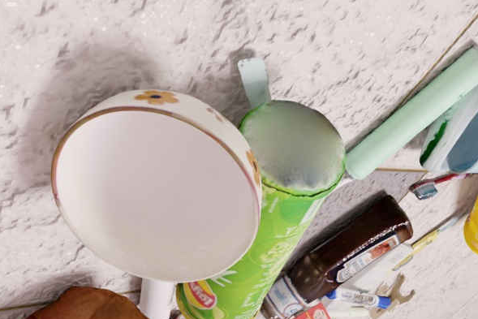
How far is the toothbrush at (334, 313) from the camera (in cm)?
96.8
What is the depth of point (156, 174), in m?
0.390
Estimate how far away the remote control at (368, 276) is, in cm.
89.9
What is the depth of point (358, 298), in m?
0.868
